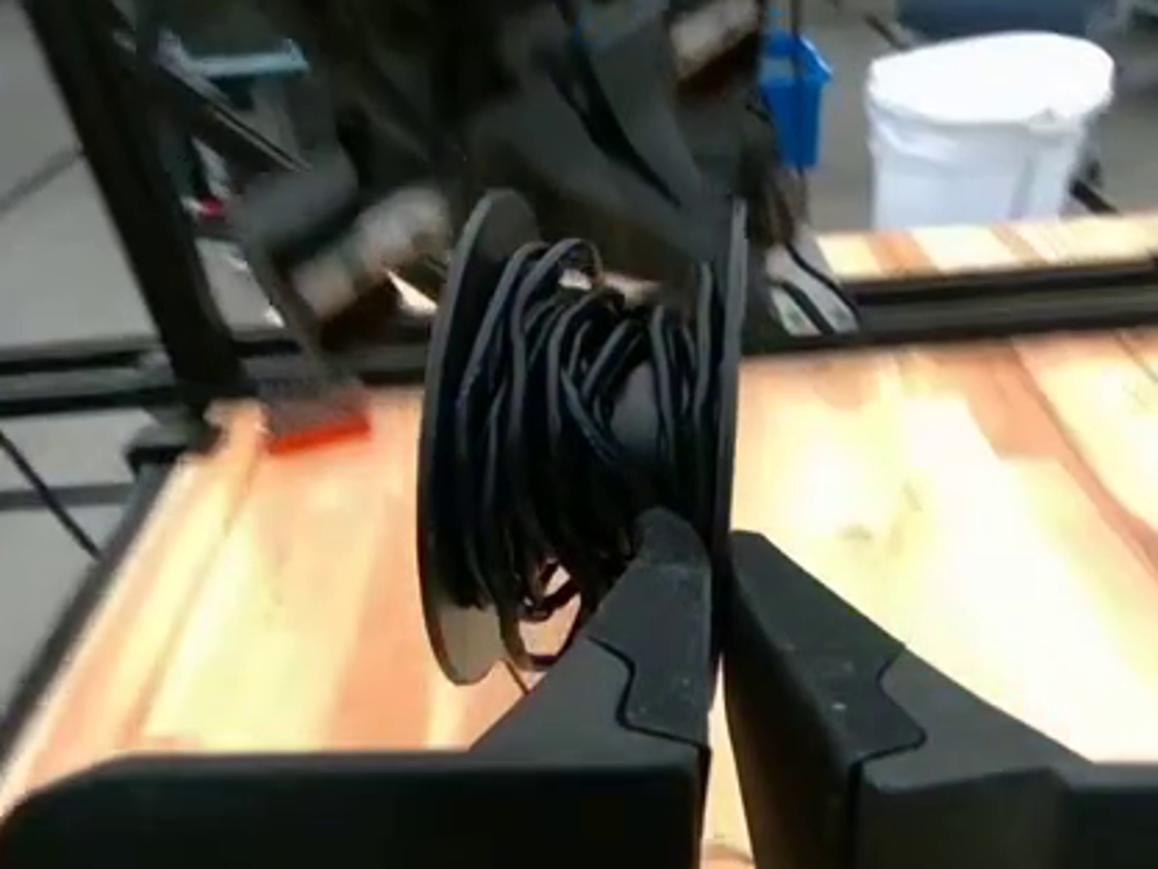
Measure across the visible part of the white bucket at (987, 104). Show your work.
True size: about 38.3 cm
Opposite edges: (871, 134), (1090, 124)
Apparent size = sqrt((1090 - 871)^2 + (134 - 124)^2) = 219 px
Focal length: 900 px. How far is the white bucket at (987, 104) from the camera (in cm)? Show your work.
Depth = focal length * true size / apparent size = 900 * 38.3 / 219 = 157.4 cm
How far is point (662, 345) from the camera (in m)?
0.120
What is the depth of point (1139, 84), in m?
3.226
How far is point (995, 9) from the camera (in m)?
2.310
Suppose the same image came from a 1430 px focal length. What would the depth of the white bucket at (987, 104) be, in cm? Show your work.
Depth = focal length * true size / apparent size = 1430 * 38.3 / 219 = 250.1 cm
